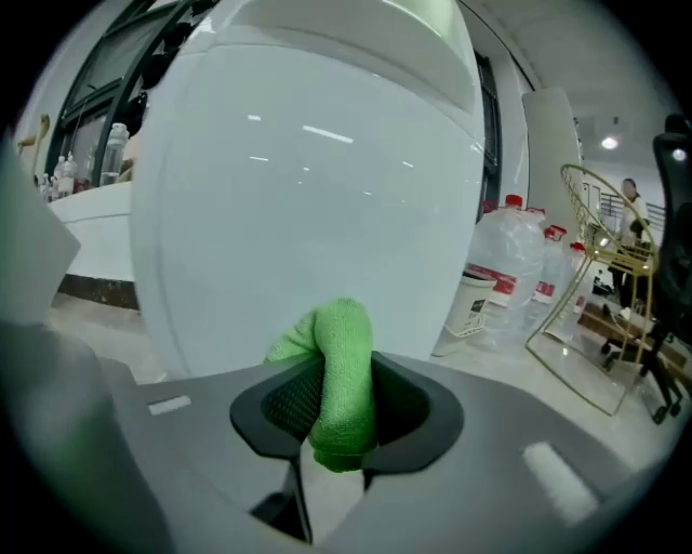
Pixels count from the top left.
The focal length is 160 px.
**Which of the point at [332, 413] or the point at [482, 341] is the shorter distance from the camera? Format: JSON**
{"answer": "point at [332, 413]"}

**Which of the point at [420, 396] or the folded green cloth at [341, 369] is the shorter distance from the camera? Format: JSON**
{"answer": "point at [420, 396]"}

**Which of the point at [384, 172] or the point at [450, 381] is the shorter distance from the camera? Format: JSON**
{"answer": "point at [450, 381]"}

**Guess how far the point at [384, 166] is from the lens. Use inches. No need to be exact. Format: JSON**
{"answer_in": 4}

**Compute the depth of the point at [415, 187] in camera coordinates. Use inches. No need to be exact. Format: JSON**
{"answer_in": 4}

